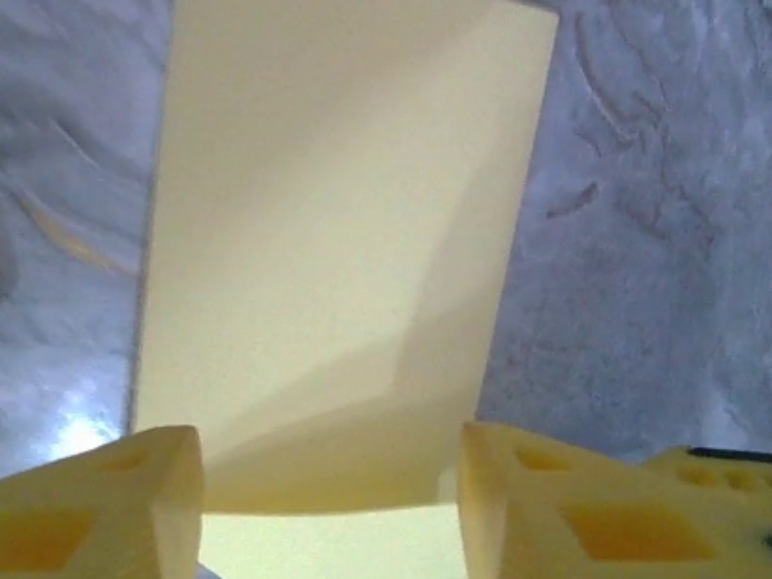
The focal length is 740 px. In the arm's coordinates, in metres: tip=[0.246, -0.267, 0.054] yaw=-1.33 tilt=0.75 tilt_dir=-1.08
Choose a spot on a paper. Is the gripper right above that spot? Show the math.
Paper: pixel (355, 102)
Where the gripper would land: (165, 351)
Gap right in the picture ≈ 0.041 m
Gap up in the picture ≈ 0.037 m
Picture right, in the arm's axes = (cos(yaw), sin(yaw)) = (cos(-1.33), sin(-1.33)) = (0.238, -0.971)
Picture up, in the arm's axes = (-sin(yaw), cos(yaw)) = (0.971, 0.238)
Move = gap right · picture right + gap up · picture up = 0.041 · (0.238, -0.971) + 0.037 · (0.971, 0.238) = (0.046, -0.031) m
Target = tip + move = (0.246, -0.267) + (0.046, -0.031) = (0.292, -0.298) m
Length of the move = √(0.046² + (-0.031)²) = 0.055 m
Lined up (within 0.02 m)? 0.055 ≥ 0.02, so no
